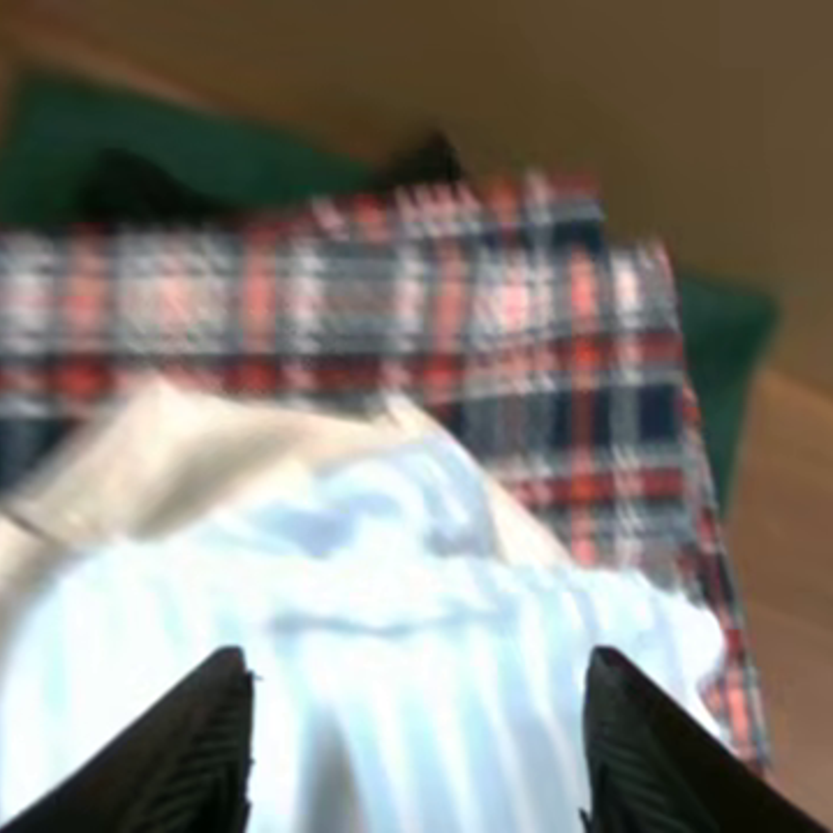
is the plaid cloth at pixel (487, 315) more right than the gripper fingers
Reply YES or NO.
YES
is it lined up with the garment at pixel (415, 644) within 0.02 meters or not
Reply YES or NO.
NO
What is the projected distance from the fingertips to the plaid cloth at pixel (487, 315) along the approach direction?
about 0.126 meters
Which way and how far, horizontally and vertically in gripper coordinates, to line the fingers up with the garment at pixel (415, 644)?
left: 0.001 meters / down: 0.030 meters
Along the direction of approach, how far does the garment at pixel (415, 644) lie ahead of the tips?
about 0.040 meters
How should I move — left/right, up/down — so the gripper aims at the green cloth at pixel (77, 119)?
left: 0.126 meters / up: 0.051 meters
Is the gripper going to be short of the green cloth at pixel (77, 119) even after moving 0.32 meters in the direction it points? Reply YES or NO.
NO
